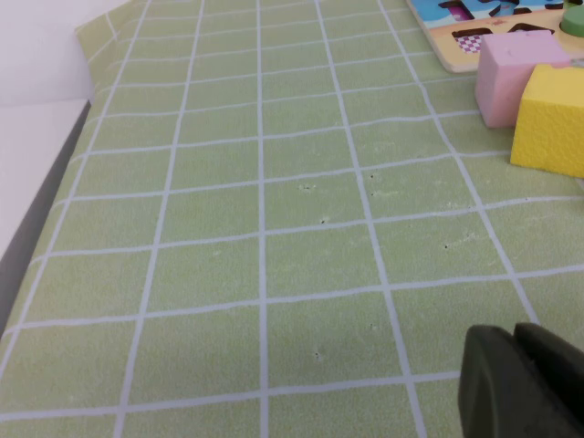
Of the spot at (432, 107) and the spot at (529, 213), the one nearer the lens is the spot at (529, 213).
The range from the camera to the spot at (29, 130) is 51 cm.
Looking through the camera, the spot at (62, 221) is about 26 cm away.
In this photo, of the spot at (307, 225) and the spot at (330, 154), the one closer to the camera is the spot at (307, 225).
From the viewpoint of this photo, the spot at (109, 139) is 32 cm away.
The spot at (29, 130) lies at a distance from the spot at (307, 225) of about 37 cm.
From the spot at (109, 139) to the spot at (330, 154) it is 13 cm.
